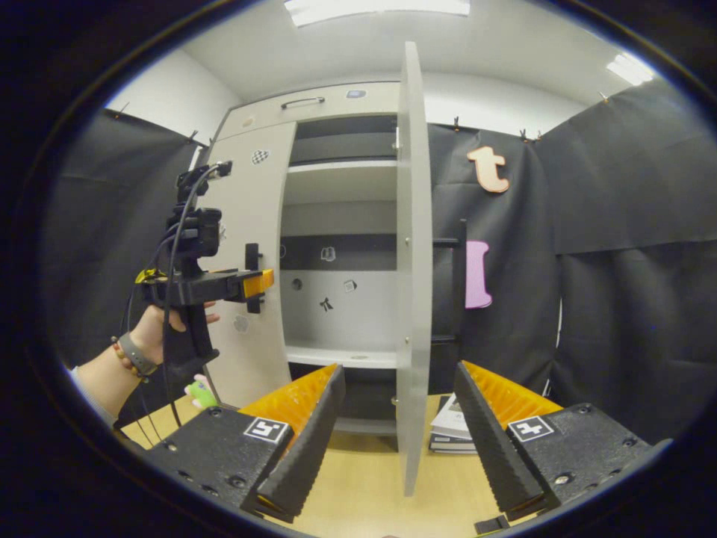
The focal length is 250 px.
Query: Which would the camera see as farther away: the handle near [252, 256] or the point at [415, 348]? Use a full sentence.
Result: Of the pair the handle near [252, 256] and the point at [415, 348], the one farther out is the handle near [252, 256].
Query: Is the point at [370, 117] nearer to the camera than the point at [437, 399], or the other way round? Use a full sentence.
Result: Between the point at [437, 399] and the point at [370, 117], the one more in the foreground is the point at [370, 117].
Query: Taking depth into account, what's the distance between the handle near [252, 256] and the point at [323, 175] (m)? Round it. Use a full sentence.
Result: A string stretched from the handle near [252, 256] to the point at [323, 175] would measure 0.26 meters.
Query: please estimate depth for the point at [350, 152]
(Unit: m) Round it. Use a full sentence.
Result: Relative to the camera, the point at [350, 152] sits at a depth of 0.67 meters.
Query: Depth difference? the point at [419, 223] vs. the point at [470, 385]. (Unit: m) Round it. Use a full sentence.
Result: Along the optical axis, the point at [419, 223] is offset behind the point at [470, 385] by 0.07 meters.
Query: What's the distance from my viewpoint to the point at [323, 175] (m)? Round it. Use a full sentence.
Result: In camera coordinates, the point at [323, 175] has a depth of 0.51 meters.
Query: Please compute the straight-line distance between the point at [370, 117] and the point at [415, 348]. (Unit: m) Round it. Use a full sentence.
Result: The actual distance between the point at [370, 117] and the point at [415, 348] is close to 0.56 meters.
